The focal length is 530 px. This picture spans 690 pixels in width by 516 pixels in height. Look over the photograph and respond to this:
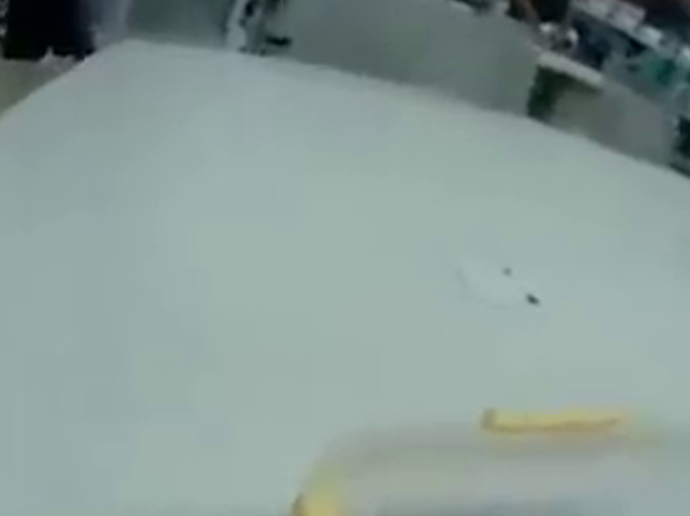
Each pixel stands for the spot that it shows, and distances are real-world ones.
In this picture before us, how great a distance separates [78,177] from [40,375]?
0.714ft

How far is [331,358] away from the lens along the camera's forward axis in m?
0.27

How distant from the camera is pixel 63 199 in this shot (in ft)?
1.17

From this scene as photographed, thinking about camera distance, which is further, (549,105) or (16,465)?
(549,105)

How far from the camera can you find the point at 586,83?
248.9 cm

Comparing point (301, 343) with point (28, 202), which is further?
point (28, 202)

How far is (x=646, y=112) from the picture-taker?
7.781ft

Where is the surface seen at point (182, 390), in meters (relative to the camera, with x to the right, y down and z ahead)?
(-0.078, 0.058, 0.234)

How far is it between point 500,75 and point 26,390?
35.78 inches

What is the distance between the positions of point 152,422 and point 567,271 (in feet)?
1.14

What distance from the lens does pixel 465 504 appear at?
204mm

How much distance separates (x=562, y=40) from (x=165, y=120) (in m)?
4.08

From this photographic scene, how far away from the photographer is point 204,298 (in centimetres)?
29.3

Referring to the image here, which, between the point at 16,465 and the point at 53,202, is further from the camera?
the point at 53,202

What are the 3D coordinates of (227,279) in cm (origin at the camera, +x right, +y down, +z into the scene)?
(-7.1, 1.1, 31.4)

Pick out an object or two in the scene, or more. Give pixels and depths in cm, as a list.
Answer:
- white table [120,321]: 26.4 cm

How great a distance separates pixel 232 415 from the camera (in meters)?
0.23

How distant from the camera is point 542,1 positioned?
371.1 centimetres
